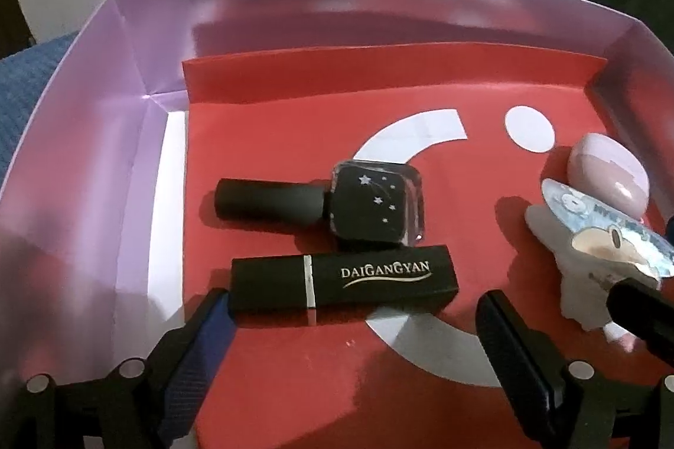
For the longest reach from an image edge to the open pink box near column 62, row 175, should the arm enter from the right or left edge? Right.
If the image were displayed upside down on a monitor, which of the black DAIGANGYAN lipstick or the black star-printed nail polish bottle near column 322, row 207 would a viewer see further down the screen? The black star-printed nail polish bottle.
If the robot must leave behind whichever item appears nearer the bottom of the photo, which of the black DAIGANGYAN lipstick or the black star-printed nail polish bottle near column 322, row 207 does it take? The black star-printed nail polish bottle.
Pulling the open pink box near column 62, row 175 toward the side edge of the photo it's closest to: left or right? Left.
